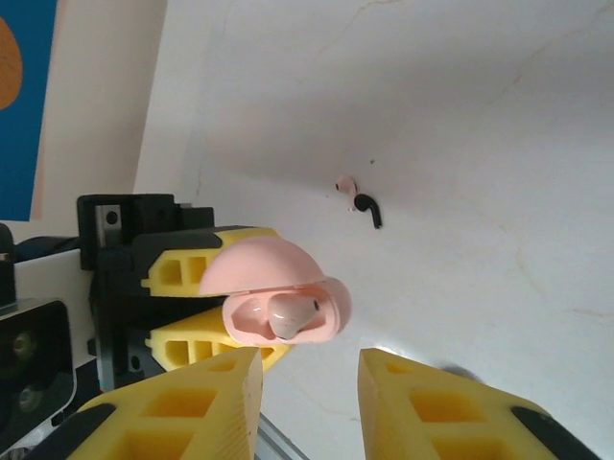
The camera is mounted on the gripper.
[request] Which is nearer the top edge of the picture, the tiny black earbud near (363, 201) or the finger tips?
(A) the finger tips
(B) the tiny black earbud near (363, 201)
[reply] (B)
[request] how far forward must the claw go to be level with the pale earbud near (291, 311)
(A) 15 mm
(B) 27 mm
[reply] (B)
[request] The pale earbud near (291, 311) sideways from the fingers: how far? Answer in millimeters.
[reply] Left by 6 mm
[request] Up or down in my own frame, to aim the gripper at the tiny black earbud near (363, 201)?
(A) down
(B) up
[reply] (A)
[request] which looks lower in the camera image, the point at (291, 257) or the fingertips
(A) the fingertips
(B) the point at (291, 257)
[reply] (A)
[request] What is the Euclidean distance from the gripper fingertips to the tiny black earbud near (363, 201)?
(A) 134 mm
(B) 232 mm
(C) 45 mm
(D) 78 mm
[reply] (B)
